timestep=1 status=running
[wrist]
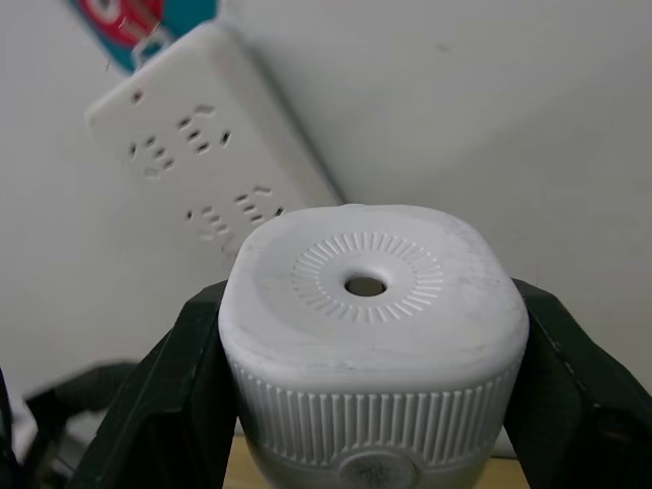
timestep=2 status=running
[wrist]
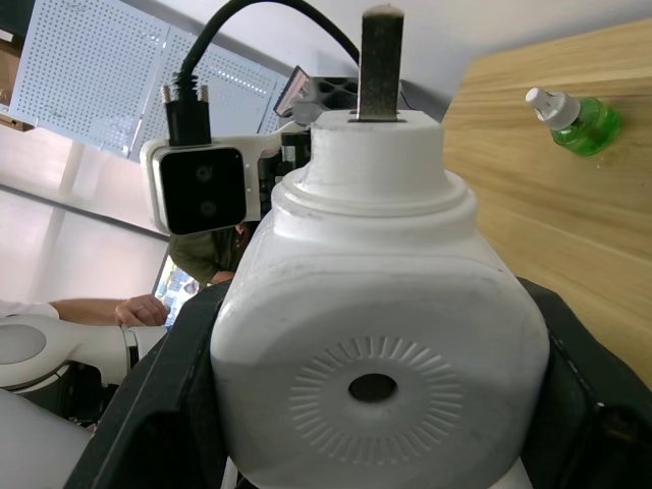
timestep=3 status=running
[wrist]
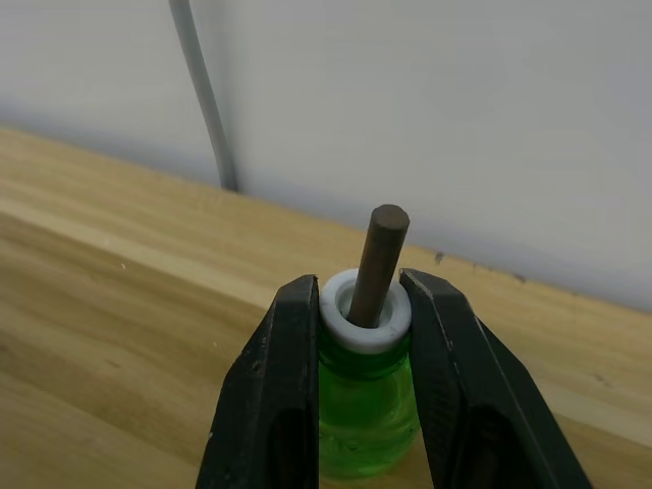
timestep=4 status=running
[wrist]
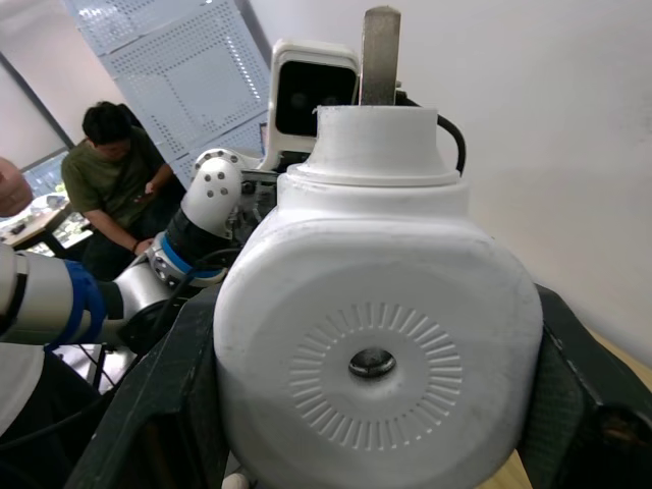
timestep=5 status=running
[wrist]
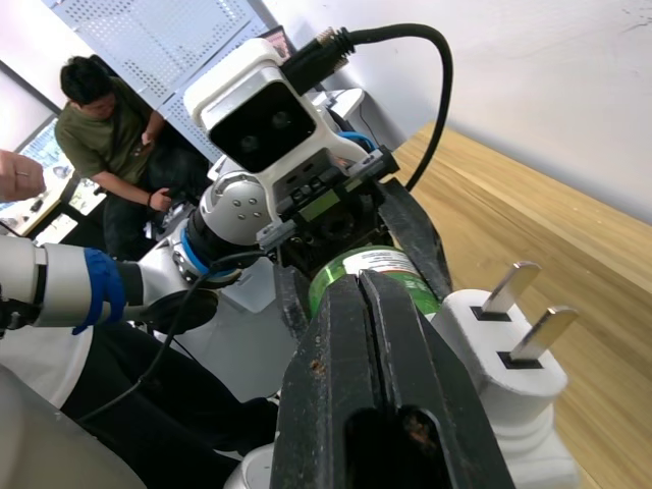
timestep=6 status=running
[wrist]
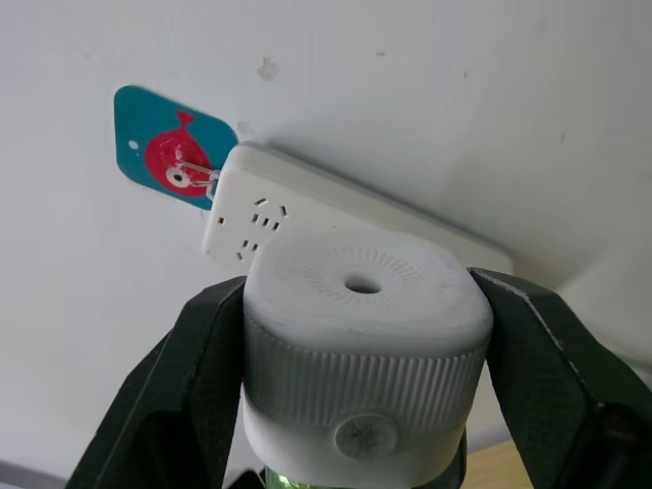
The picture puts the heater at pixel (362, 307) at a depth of 8 centimeters.
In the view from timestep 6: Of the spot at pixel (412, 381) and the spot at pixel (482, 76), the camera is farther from the spot at pixel (482, 76).
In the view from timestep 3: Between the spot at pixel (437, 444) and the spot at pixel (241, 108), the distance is 16 centimeters.
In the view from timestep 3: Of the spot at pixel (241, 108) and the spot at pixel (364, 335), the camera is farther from the spot at pixel (241, 108).
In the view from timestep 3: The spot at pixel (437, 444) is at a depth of 7 centimeters.
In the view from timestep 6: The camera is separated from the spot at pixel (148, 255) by 32 centimeters.
